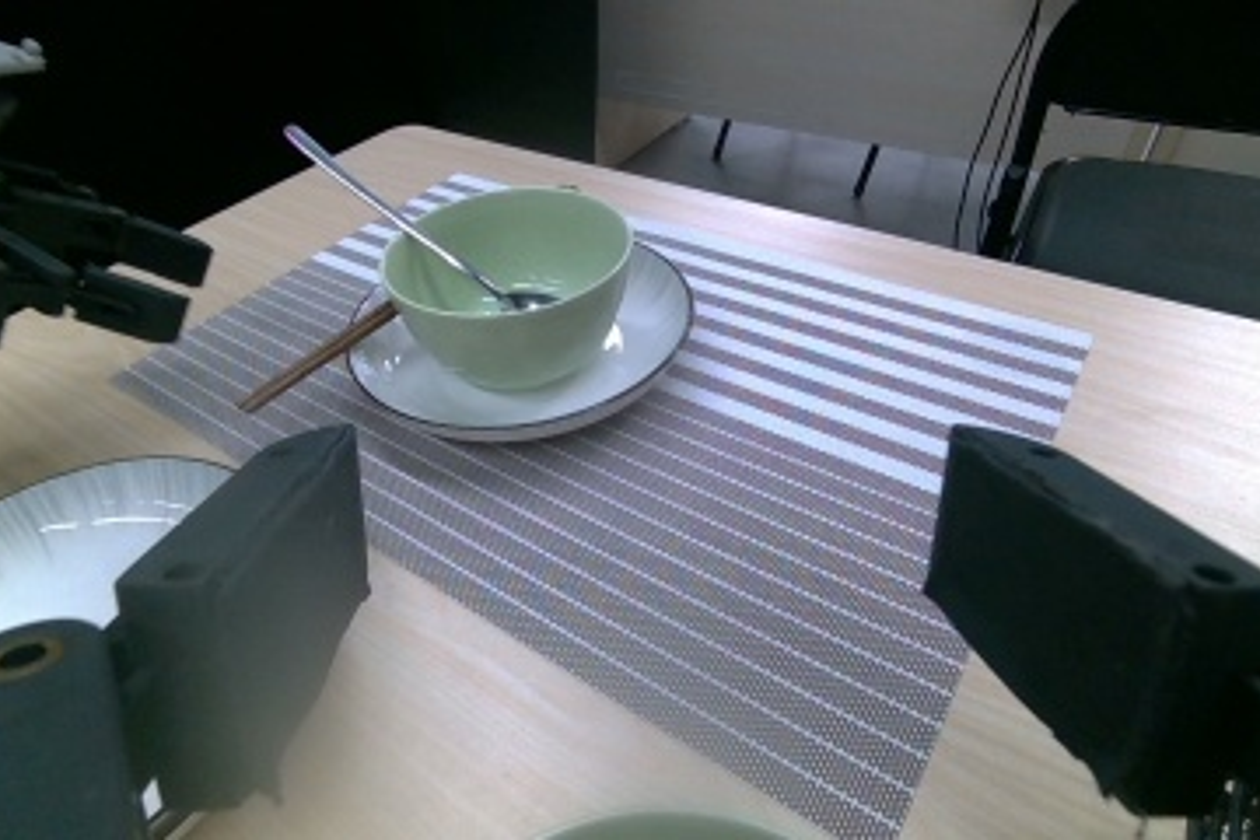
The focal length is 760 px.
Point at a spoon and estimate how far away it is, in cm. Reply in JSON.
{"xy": [372, 201], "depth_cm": 38.5}
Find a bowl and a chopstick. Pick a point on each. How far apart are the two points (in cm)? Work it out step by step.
Bowl: pixel (540, 236), depth: about 41.4 cm
Chopstick: pixel (295, 376), depth: about 38.1 cm
Offset in the image plane: about 14.4 cm
Depth offset = 41.4 - 38.1 = 3.3 cm
Total distance = sqrt(offset in the image plane^2 + depth offset^2) = sqrt(14.4^2 + 3.3^2) = 14.8 cm
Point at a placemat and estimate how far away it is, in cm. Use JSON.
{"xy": [687, 544], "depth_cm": 31.4}
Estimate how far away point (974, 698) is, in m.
0.255
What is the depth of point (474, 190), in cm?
58.2
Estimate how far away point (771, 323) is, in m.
0.421
